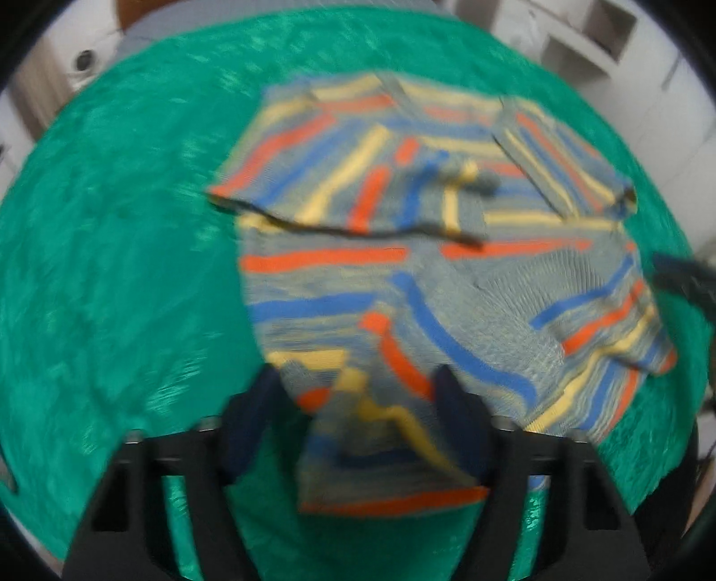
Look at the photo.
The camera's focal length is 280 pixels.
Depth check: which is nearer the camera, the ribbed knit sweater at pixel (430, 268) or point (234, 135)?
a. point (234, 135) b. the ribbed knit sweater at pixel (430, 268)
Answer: b
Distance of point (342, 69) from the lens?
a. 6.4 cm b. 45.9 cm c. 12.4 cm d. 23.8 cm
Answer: d
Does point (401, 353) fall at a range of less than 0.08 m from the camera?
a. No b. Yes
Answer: a
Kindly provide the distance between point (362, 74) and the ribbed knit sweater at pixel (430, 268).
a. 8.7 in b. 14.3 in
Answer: a
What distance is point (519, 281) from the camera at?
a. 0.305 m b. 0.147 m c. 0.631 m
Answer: b
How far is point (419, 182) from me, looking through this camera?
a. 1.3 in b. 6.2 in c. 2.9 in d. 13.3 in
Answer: b
